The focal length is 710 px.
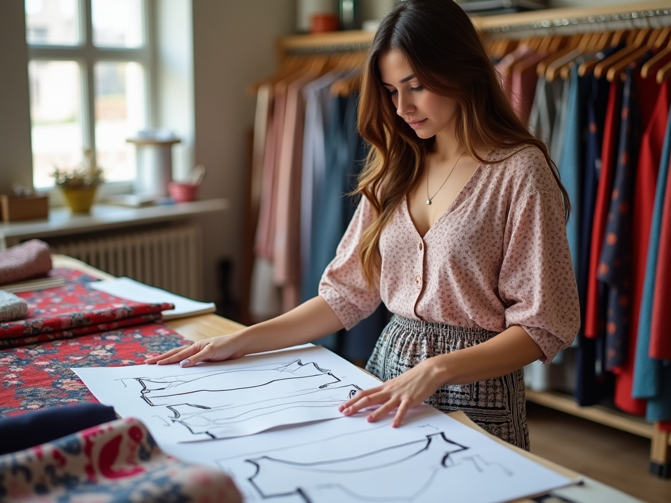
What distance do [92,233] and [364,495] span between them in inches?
91.4

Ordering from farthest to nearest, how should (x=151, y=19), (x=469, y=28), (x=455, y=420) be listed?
1. (x=151, y=19)
2. (x=469, y=28)
3. (x=455, y=420)

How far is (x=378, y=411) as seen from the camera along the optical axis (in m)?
1.01

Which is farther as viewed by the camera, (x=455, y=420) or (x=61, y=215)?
(x=61, y=215)

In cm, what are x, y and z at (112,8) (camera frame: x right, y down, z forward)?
(-97, -106, 309)

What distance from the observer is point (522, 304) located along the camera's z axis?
3.96 feet

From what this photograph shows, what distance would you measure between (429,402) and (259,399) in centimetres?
36

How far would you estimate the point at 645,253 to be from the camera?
216cm

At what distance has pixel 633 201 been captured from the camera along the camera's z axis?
2.18 metres

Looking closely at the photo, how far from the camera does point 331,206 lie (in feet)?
9.61

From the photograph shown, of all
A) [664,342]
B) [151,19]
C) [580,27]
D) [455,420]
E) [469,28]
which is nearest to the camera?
[455,420]

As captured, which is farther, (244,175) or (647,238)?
(244,175)

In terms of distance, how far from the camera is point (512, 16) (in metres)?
2.52

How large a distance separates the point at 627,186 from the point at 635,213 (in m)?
0.09

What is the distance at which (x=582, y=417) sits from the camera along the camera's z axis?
9.02 ft

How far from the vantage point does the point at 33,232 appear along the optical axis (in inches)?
96.5

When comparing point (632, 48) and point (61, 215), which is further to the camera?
point (61, 215)

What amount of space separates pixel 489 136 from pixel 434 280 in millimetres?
282

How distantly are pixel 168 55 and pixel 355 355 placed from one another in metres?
1.58

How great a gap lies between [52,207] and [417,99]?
83.2 inches

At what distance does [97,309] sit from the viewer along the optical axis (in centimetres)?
147

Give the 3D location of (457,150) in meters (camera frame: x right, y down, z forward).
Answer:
(0.24, -0.20, 1.40)

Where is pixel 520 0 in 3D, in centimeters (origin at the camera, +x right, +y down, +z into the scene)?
(67, -90, 256)
